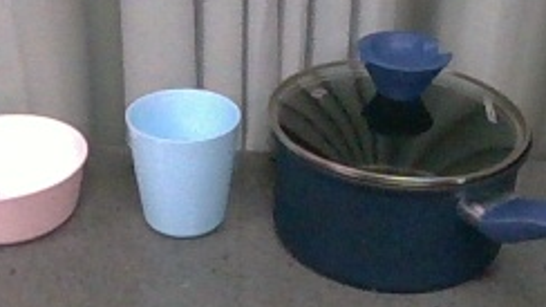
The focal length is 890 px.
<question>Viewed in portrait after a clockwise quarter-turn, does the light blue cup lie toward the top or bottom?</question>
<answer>top</answer>
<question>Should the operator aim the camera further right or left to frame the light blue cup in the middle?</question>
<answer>left</answer>
